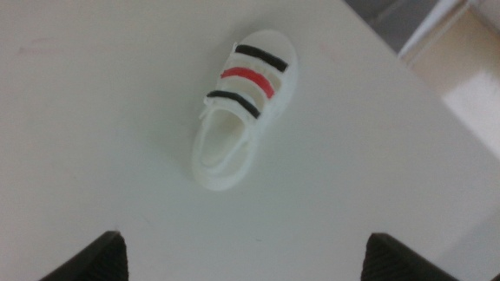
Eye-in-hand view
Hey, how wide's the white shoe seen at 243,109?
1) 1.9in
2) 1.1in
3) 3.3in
1) 1.9in

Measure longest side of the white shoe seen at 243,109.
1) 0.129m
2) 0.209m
1) 0.129m

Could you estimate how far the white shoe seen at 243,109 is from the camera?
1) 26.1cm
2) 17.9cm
1) 26.1cm

